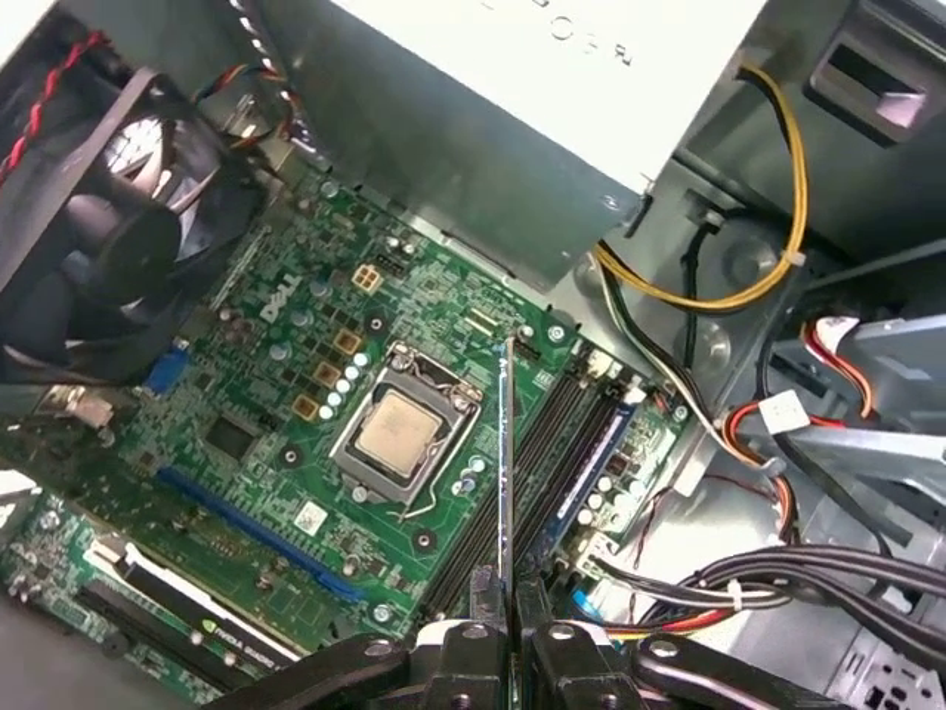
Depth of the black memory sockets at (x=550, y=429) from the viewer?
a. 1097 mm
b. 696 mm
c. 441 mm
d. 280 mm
d
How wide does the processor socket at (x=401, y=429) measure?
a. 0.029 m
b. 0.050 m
b
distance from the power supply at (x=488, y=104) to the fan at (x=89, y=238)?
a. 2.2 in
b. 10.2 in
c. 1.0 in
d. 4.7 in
d
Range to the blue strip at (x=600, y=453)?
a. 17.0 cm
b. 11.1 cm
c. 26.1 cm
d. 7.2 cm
c
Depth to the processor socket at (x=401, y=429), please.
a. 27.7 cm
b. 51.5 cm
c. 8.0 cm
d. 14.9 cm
a
